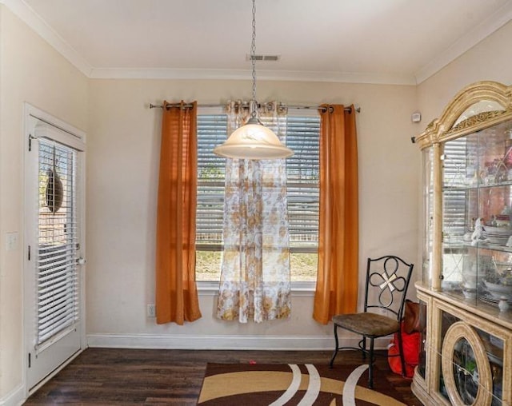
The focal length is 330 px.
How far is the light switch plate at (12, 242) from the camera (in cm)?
231.1
